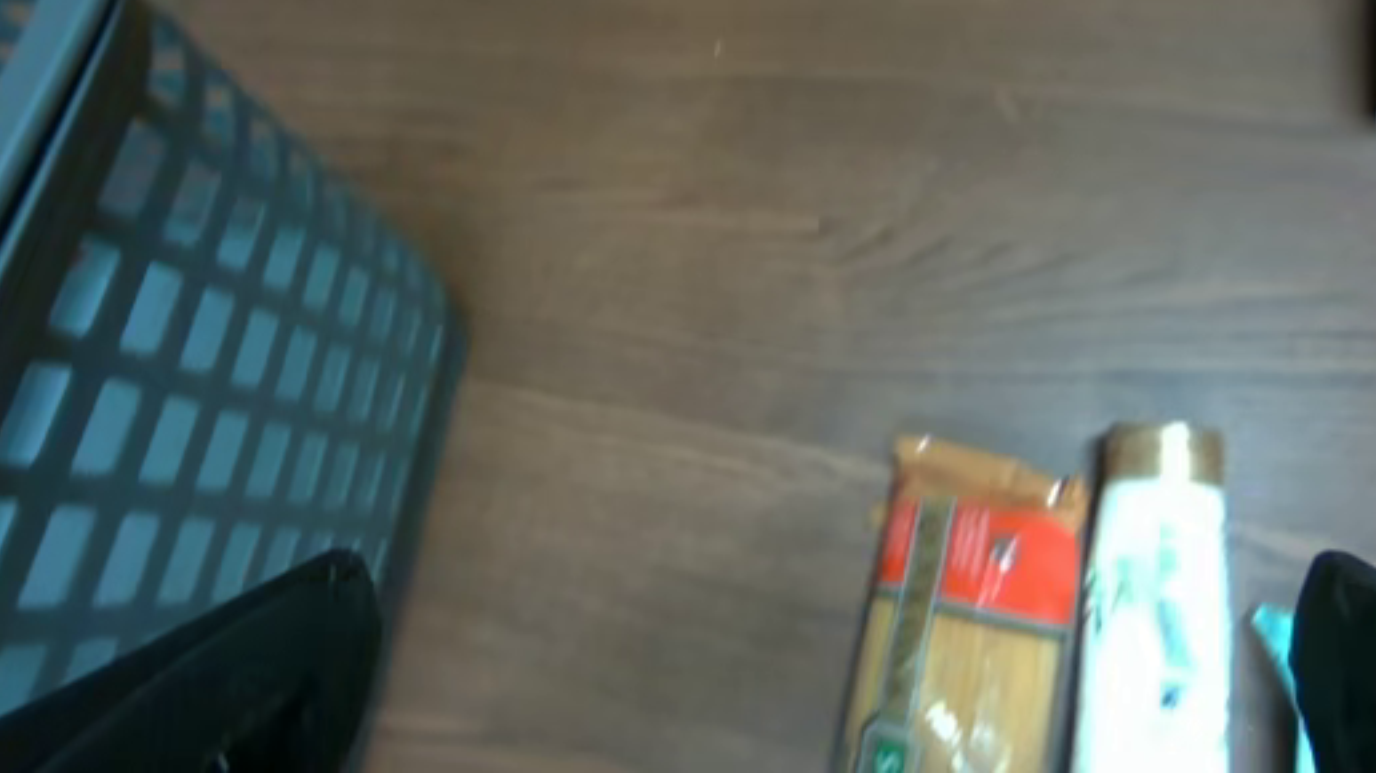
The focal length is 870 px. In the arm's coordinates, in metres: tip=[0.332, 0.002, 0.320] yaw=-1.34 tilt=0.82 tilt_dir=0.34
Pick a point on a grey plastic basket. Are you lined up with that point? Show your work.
Grey plastic basket: pixel (217, 331)
Spot straight below the gripper: (899, 615)
Error right in the picture ~ -0.218 m
Error up in the picture ~ 0.084 m
Picture right, in the arm's axes = (cos(yaw), sin(yaw)) = (cos(-1.34), sin(-1.34)) = (0.229, -0.973)
Picture up, in the arm's axes = (-sin(yaw), cos(yaw)) = (0.973, 0.229)
Move = error right * picture right + error up * picture up = -0.218 * (0.229, -0.973) + 0.084 * (0.973, 0.229) = (0.032, 0.231) m
New position = tip + move = (0.332, 0.002) + (0.032, 0.231) = (0.364, 0.233) m
Length of the move = sqrt(0.032**2 + 0.231**2) = 0.233 m
Lined up (within 0.02 m)? 0.233 >= 0.02, so no
